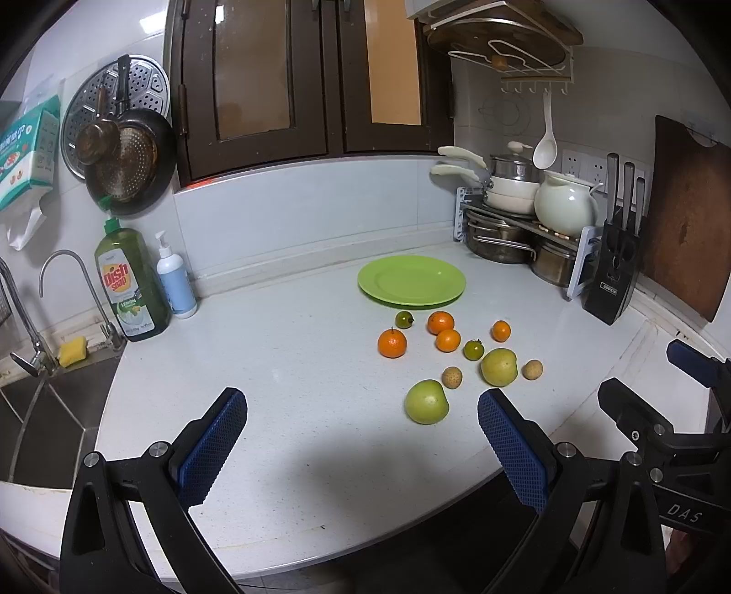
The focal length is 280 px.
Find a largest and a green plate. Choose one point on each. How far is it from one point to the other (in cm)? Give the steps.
Largest: at (392, 343), depth ≈ 38.5 cm
Green plate: at (411, 280), depth ≈ 58.9 cm
Difference across the image ≈ 12.5 cm
Depth difference = 58.9 - 38.5 = 20.4 cm
Straight-line distance = √(difference across the image² + depth difference²) = √(12.5² + 20.4²) = 23.9 cm
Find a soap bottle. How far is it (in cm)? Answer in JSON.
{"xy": [133, 285], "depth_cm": 39.8}
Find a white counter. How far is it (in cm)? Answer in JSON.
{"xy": [283, 365], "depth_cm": 39.4}
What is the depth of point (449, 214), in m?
0.780
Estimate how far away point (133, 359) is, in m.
0.398
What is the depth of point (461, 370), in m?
0.370
